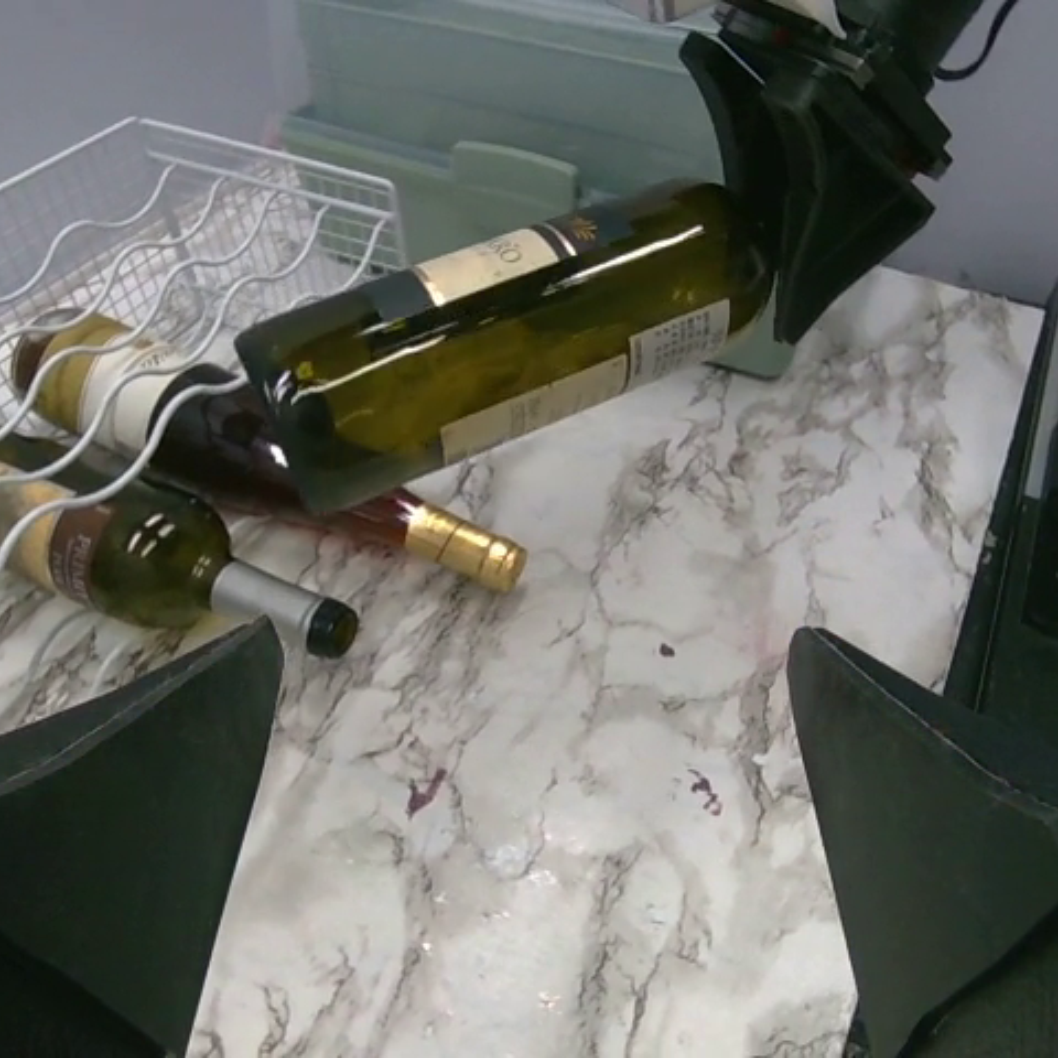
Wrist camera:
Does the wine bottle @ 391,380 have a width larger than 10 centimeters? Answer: no
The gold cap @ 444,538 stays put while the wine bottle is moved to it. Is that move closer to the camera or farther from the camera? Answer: farther
